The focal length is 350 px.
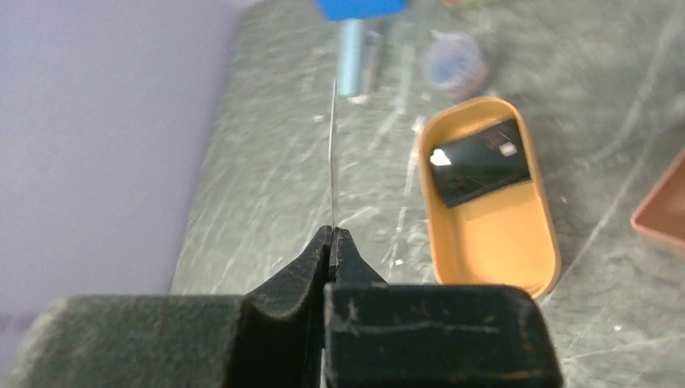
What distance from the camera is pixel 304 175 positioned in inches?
21.14

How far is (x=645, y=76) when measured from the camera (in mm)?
298

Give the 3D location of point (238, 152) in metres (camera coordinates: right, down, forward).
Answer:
(-0.209, -0.076, 0.665)

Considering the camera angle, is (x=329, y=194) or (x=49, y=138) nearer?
(x=329, y=194)

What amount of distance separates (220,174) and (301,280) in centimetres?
65.0

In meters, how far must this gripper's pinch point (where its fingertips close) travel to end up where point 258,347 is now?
0.108

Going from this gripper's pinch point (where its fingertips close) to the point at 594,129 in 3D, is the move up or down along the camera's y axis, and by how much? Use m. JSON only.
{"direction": "up", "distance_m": 0.075}

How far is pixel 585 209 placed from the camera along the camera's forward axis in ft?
0.995

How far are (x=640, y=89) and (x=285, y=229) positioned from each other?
1.460 feet

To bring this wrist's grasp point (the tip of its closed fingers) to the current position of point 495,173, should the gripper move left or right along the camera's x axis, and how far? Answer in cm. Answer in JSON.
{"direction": "right", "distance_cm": 14.3}

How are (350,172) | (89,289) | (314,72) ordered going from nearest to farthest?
(350,172) < (314,72) < (89,289)

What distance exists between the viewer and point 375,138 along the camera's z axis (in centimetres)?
46.8

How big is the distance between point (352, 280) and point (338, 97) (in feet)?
1.548

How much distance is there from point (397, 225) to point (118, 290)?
0.573 meters

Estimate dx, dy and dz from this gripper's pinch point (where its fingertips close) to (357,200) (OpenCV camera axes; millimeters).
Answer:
(17, -9, 313)

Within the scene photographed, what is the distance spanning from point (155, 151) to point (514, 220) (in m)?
0.658

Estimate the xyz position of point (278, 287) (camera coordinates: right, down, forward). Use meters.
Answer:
(-0.017, 0.023, 0.084)

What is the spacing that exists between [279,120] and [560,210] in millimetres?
451

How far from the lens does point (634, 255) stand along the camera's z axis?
27.6 centimetres

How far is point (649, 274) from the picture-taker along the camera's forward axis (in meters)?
0.268

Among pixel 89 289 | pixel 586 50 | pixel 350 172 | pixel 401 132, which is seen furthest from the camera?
pixel 89 289

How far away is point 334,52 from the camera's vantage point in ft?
1.834

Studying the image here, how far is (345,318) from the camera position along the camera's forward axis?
0.106 ft

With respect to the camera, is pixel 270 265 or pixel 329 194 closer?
pixel 329 194

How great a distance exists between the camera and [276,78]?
64.3 centimetres

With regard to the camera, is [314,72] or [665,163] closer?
[665,163]

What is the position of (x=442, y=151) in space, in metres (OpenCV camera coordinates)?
(0.097, -0.042, 0.365)
